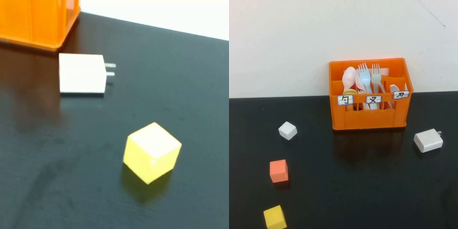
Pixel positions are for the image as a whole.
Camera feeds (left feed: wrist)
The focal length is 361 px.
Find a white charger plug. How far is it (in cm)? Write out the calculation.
Position in the image: (83, 74)
Opposite edges: (85, 93), (87, 54)
Apparent size = sqrt((87 - 85)^2 + (93 - 54)^2) = 39 px
Actual size: about 4.7 cm
Distance = focal length * actual size / apparent size = 361 * 4.7 / 39 = 43.5 cm
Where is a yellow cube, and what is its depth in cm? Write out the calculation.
Position in the image: (151, 152)
Opposite edges: (133, 171), (168, 133)
Apparent size = sqrt((168 - 133)^2 + (171 - 133)^2) = 52 px
Actual size: about 5.0 cm
Distance = focal length * actual size / apparent size = 361 * 5.0 / 52 = 34.7 cm
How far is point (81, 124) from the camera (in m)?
0.382
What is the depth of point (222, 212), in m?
0.333
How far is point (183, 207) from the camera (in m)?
0.328
